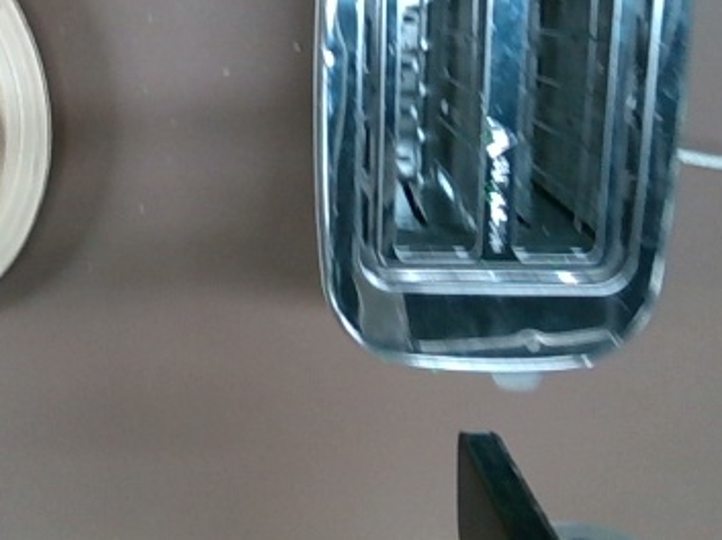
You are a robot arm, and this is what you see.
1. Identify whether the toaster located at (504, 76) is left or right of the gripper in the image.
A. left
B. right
B
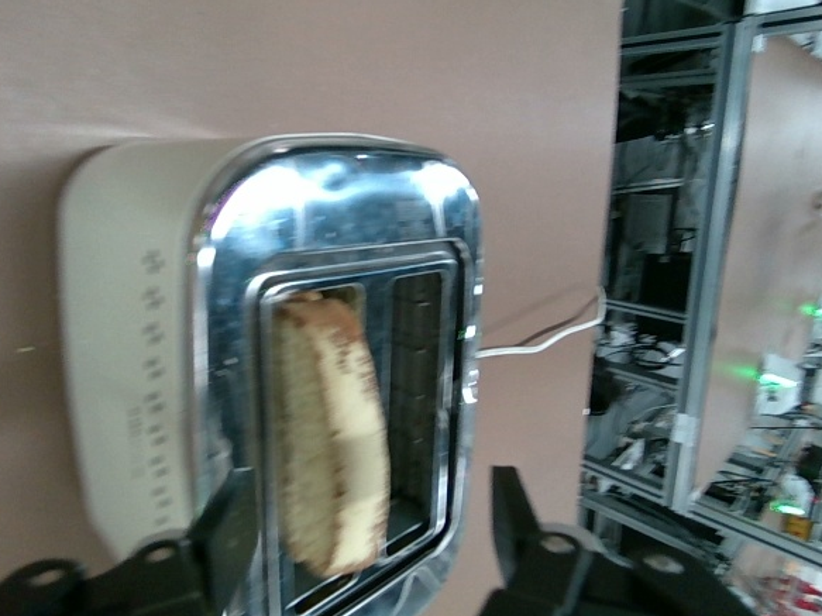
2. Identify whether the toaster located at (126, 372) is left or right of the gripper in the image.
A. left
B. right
A
